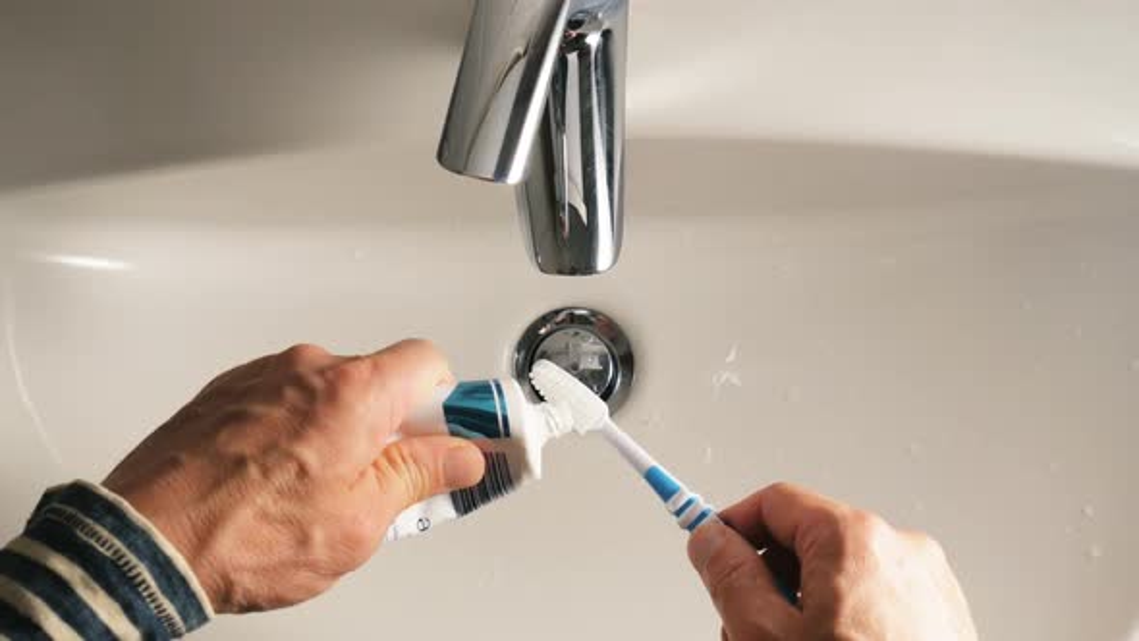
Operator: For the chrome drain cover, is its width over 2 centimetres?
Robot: yes
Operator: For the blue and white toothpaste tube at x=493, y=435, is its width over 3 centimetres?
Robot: yes
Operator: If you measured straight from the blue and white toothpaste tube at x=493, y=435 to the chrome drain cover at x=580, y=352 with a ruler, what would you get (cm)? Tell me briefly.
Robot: About 16.1 centimetres.
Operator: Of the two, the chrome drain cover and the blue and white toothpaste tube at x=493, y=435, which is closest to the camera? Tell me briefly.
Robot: Going with the blue and white toothpaste tube.
